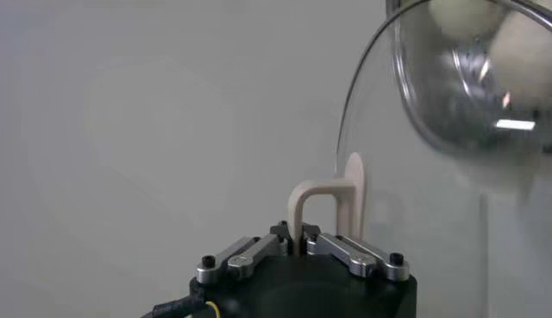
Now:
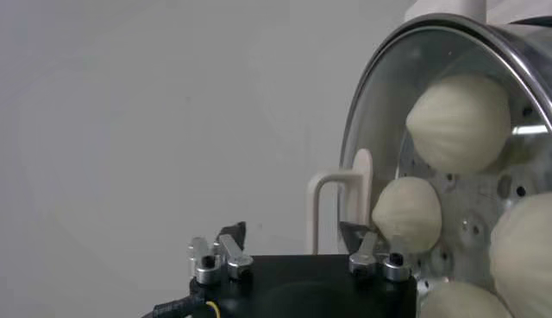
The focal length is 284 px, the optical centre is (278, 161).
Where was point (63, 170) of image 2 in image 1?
[123, 73]
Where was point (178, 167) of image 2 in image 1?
[224, 52]
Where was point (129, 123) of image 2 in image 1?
[173, 16]
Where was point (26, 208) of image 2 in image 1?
[100, 113]
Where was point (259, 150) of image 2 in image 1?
[300, 22]
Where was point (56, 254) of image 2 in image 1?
[131, 151]
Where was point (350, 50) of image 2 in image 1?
out of view
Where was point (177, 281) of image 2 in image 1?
[238, 161]
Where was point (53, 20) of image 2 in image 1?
out of view
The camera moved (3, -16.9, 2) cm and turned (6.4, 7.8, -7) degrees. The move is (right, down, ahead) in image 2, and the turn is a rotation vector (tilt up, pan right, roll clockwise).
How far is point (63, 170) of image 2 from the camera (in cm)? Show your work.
Same point in image 1: (123, 73)
Lens distortion: small
Without the rotation = (123, 73) rotated by (-6.4, -7.8, 7) degrees = (86, 79)
Shift in y = 79 - 170 = -91 px
Pixels from centre = 79 - 161 = -82 px
Depth = (focal length * move down - pixels from centre * move ahead) / shift = (284 * (-16.9) - (-82) * 2) / (-91) = (-4799.6 - (-164)) / (-91) = -4635.6 / (-91) = 50.9 cm
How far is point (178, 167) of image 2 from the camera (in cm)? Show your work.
Same point in image 1: (224, 52)
Lens distortion: small
Without the rotation = (224, 52) rotated by (-6.4, -7.8, 7) degrees = (197, 76)
Shift in y = 76 - 167 = -91 px
Pixels from centre = 76 - 161 = -85 px
Depth = (focal length * move down - pixels from centre * move ahead) / shift = (284 * (-16.9) - (-85) * 2) / (-91) = (-4799.6 - (-170)) / (-91) = -4629.6 / (-91) = 50.9 cm
